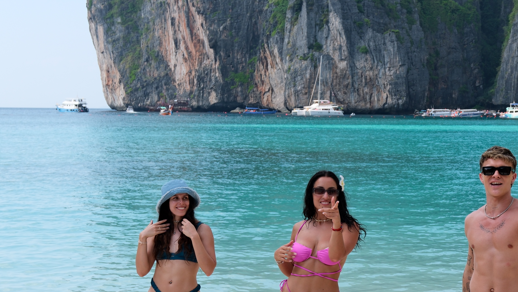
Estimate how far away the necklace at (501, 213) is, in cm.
615.0
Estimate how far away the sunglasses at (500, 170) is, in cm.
611.4
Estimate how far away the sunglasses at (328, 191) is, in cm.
671.5
